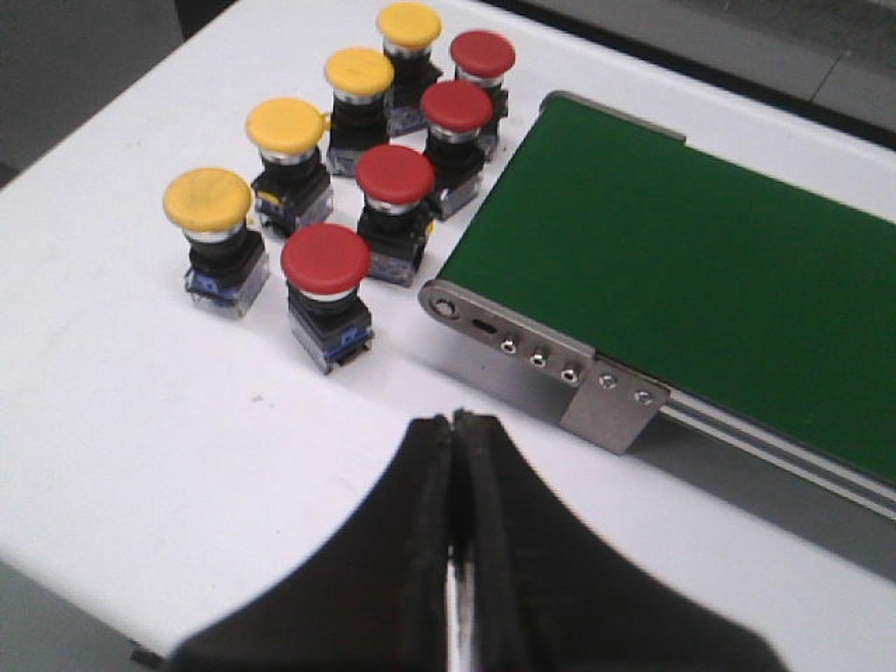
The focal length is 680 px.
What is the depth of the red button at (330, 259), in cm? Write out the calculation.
Real size ≈ 3.8 cm
Edge pixels: (282, 259), (370, 259)
Apparent size = 370 - 282 = 88 px
Depth = focal length · real size / apparent size = 680 · 3.8 / 88 = 29.4 cm
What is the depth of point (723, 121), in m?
0.49
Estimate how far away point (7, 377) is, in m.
0.33
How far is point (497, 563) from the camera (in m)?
0.07
